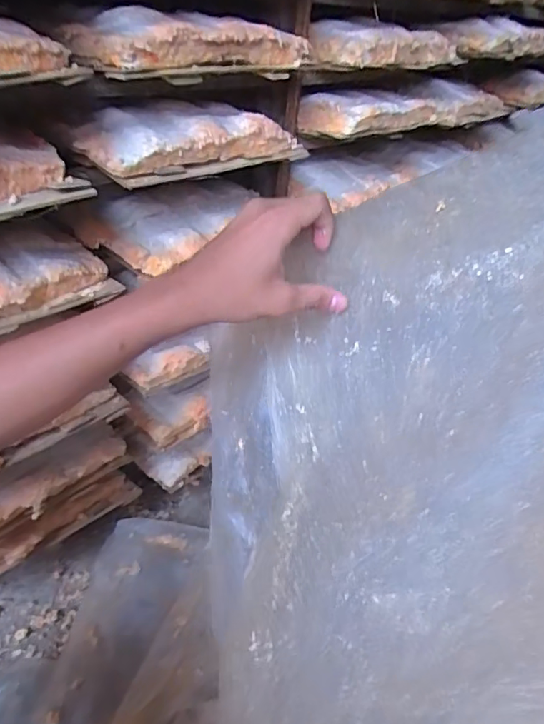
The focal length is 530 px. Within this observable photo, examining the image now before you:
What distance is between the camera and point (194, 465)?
0.710m

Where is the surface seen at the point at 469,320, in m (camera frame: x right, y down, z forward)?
(0.108, -0.022, 0.290)

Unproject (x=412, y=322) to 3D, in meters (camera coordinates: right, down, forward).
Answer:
(0.086, -0.024, 0.326)

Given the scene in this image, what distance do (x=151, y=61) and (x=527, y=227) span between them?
0.315 meters

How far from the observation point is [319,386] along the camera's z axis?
39.6 centimetres

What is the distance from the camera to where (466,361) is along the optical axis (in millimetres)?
288

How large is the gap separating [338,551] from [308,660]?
0.079 meters

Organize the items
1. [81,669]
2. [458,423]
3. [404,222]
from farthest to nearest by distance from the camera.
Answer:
[81,669], [404,222], [458,423]

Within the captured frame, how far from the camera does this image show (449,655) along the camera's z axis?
332mm

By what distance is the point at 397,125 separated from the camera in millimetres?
673

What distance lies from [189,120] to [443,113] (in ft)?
1.431

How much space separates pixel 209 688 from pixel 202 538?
167 mm

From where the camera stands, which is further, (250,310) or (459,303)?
(250,310)

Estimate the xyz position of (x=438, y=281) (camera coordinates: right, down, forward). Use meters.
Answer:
(0.096, -0.046, 0.306)

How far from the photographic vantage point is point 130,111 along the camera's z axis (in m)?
0.509

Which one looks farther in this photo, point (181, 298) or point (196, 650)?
point (196, 650)

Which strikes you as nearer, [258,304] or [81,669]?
[258,304]

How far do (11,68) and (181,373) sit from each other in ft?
1.158

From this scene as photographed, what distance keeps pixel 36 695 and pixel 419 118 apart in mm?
813

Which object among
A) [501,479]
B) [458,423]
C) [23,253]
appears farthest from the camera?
[23,253]

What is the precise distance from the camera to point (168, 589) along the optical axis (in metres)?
0.630

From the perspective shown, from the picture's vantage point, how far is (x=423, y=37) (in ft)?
2.096

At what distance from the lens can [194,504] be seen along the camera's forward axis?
0.727 metres
